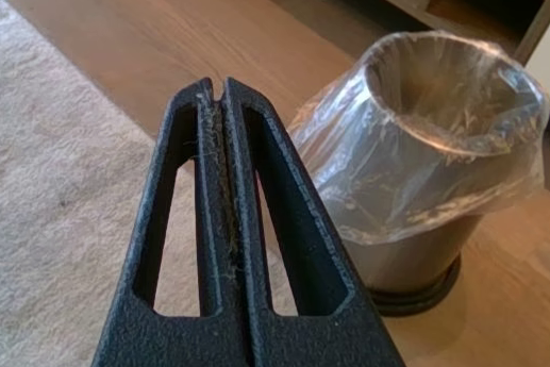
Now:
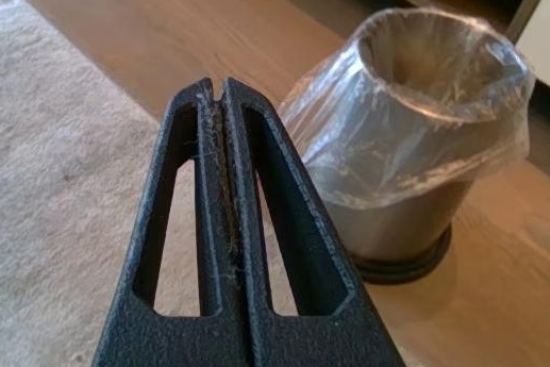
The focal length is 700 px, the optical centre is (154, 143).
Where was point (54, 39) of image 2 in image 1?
[51, 57]
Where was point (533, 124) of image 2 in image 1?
[547, 153]
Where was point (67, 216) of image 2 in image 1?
[63, 244]
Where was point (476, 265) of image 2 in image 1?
[486, 295]
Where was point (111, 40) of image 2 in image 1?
[109, 58]
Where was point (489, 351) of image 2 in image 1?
out of view
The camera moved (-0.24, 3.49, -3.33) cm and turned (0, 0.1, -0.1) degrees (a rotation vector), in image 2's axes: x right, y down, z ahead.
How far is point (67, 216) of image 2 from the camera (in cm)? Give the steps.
In image 1: (63, 244)
Lens distortion: small
Corrected for the turn = (63, 244) rotated by (0, -0.1, 0.1) degrees = (62, 244)
Disparity in y = 244 - 216 = 28 px
Pixels from centre = 244 - 143 = 101 px
Depth = (focal length × move down - pixels from centre × move ahead) / disparity = (700 × 3.49 - 101 × (-3.33)) / 28 = (2443 - (-336.33)) / 28 = 2779.33 / 28 = 99.3 cm
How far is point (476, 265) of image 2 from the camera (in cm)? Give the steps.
In image 1: (486, 295)
Lens distortion: small
Corrected for the turn = (486, 295) rotated by (0, -0.1, 0.1) degrees = (484, 295)
Disparity in y = 295 - 265 = 30 px
Pixels from centre = 295 - 143 = 152 px
Depth = (focal length × move down - pixels from centre × move ahead) / disparity = (700 × 3.49 - 152 × (-3.33)) / 30 = (2443 - (-506.16)) / 30 = 2949.16 / 30 = 98.3 cm
